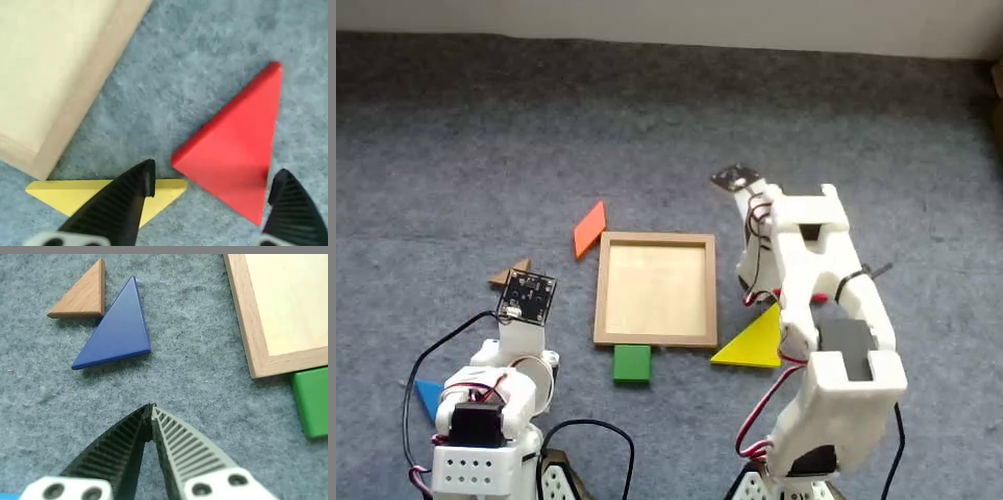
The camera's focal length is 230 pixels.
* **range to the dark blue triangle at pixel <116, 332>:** 134 mm.
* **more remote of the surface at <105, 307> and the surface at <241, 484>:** The surface at <105, 307>.
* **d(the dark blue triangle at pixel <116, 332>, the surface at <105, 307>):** 23 mm.
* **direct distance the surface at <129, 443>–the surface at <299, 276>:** 129 mm.
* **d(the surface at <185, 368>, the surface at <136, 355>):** 30 mm.
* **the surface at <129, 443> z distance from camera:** 100 mm.
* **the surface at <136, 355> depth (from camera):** 133 mm.
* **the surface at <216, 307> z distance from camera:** 138 mm.
